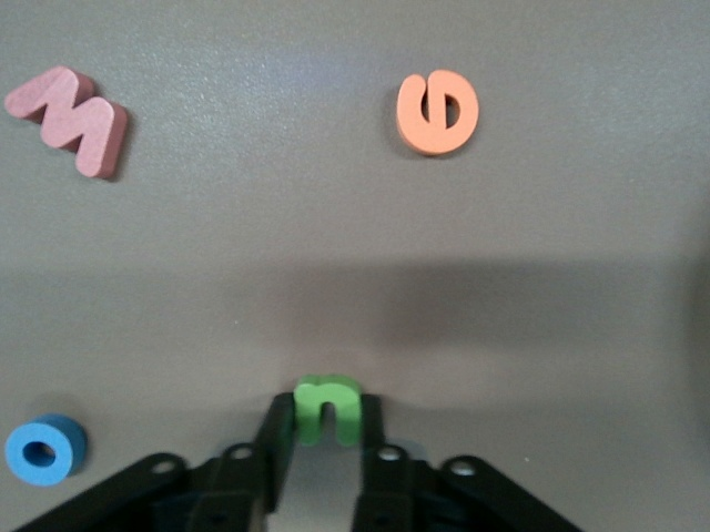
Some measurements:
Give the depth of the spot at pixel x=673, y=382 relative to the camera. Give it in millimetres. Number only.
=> 154
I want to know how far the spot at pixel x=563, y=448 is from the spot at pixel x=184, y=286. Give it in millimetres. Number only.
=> 151
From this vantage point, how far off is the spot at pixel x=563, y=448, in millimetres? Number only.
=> 158
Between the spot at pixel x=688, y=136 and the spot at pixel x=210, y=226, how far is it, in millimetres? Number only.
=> 164
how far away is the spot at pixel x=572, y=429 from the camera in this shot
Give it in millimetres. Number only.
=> 157
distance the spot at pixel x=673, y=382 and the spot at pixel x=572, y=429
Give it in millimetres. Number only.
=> 40
